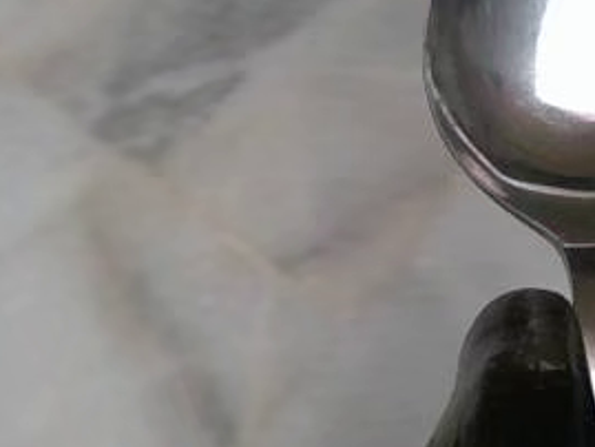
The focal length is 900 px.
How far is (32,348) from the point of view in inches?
30.13

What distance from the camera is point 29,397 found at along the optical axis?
2.461 ft

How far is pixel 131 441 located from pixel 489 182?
2.112 feet

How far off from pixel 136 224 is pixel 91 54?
185mm

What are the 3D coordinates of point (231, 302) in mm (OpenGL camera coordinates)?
(-50, -63, -722)

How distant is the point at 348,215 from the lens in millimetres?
717

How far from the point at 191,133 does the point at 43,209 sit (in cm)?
14.3

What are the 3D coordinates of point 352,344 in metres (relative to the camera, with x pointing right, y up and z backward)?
(0.043, -0.092, -0.681)

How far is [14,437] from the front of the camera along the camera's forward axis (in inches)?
29.28

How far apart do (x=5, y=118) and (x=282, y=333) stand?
34.8 centimetres

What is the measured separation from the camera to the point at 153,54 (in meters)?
0.84

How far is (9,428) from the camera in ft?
2.45

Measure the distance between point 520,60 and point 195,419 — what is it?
62.7cm

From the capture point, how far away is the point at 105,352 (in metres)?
0.74

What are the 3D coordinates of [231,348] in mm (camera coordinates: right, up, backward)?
(-50, -98, -709)

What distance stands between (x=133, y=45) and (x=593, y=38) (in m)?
0.78

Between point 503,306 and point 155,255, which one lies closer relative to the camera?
point 503,306

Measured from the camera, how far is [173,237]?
0.76m

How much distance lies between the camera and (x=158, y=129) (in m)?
0.81

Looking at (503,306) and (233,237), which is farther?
(233,237)

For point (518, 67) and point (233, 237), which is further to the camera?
point (233, 237)
